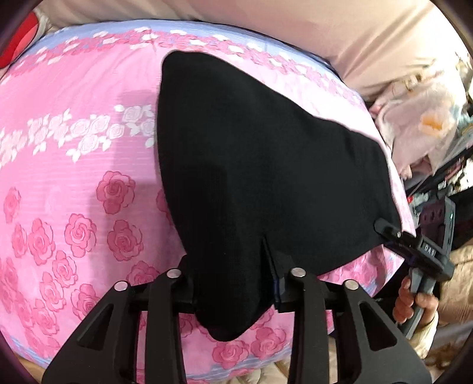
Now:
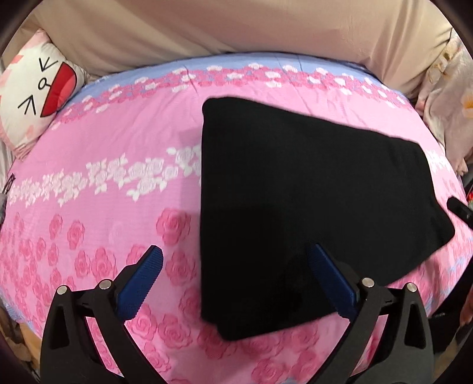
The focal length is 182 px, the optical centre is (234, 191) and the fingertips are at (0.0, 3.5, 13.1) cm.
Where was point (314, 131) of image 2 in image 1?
[278, 106]
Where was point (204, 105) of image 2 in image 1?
[166, 58]
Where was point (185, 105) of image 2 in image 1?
[141, 64]
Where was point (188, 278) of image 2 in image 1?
[135, 253]
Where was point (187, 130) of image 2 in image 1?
[139, 89]
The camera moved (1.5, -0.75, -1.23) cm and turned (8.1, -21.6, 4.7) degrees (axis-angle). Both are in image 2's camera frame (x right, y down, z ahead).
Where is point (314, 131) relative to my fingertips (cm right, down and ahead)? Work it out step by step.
Match in image 1: (278, 106)
Lens distortion: too large to triangulate
Depth by eye ≈ 17.4 cm
Right of the camera ≈ 8.5 cm
Down from the camera ≈ -6.5 cm
From the fingertips = (right, down, depth) − fingertips = (8.5, -6.5, 17.4) − (0.0, 3.5, 13.1) = (8.5, -10.0, 4.3) cm
Between the fingers? no
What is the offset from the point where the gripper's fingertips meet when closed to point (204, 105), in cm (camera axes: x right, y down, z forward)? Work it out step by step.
Match in image 1: (166, 58)
Lens distortion: too large to triangulate
Depth by eye ≈ 19.7 cm
Right of the camera ≈ -3.6 cm
Down from the camera ≈ -10.3 cm
From the fingertips = (right, down, depth) − fingertips = (-3.6, -10.3, 19.7) − (0.0, 3.5, 13.1) = (-3.6, -13.8, 6.6) cm
Between the fingers? no
